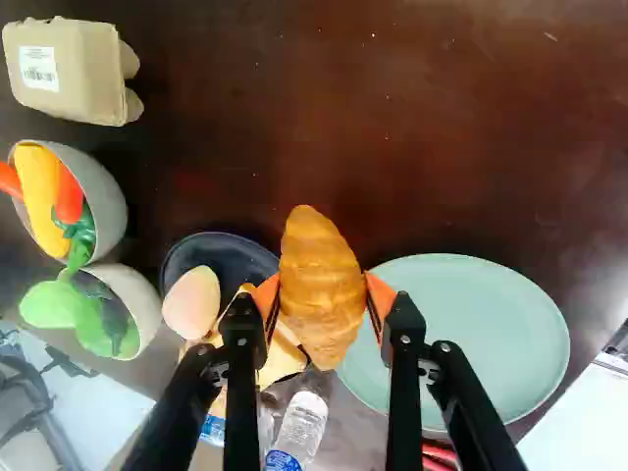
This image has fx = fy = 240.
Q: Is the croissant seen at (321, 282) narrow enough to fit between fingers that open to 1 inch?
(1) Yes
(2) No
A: 2
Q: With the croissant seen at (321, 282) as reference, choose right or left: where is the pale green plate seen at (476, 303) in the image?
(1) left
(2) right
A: 2
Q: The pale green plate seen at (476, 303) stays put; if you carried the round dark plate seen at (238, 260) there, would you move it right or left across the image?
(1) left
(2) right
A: 2
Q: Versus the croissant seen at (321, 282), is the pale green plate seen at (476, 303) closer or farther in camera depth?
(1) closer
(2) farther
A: 2
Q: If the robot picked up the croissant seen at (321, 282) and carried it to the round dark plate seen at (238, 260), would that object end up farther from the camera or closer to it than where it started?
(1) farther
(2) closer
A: 1
